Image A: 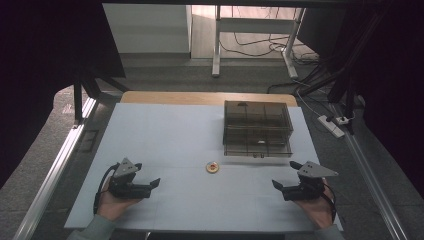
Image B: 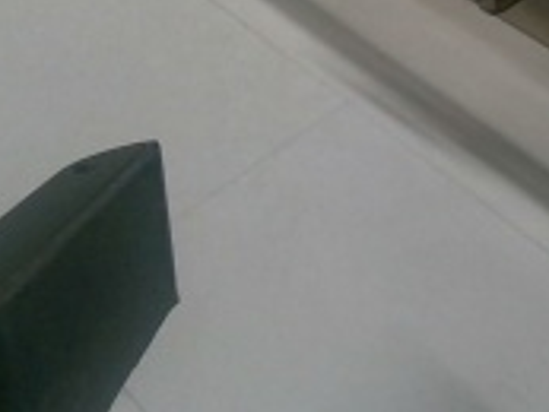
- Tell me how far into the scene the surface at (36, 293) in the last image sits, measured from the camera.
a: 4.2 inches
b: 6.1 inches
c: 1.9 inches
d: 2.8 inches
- d
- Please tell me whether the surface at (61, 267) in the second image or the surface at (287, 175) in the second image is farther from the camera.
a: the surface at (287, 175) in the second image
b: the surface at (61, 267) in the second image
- a
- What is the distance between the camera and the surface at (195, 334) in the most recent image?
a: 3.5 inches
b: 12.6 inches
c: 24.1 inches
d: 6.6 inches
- d
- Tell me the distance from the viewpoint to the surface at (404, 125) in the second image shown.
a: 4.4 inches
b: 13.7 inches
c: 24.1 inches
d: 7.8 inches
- d
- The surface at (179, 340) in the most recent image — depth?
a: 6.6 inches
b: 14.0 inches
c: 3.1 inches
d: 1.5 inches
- a
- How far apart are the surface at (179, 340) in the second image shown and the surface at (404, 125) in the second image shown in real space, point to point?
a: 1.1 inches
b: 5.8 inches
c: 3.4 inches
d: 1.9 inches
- c
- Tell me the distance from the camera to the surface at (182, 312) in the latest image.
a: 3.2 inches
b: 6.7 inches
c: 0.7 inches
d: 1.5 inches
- b
